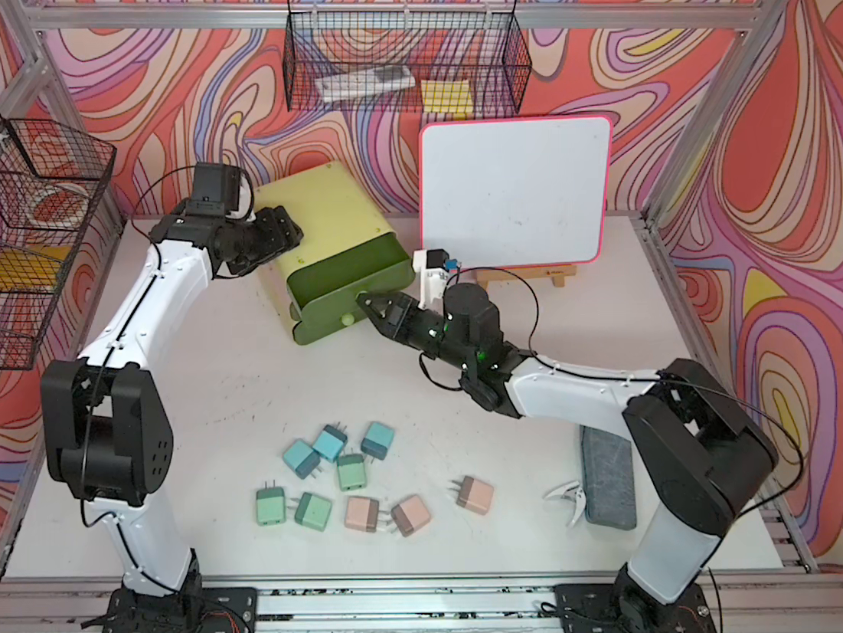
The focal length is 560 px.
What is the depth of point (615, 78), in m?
1.022
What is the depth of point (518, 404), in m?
0.661
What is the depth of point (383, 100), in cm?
107.2
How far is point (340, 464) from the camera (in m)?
0.863
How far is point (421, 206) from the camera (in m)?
1.024
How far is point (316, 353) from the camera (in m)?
1.021
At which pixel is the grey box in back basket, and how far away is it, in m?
(356, 83), 0.901 m
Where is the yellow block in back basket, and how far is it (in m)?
(461, 106), 0.847 m
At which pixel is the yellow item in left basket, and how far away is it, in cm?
(37, 267), 72.4 cm
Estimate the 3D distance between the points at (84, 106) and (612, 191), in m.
1.087
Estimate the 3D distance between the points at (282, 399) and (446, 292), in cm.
39.2
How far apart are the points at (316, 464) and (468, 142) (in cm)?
59.7
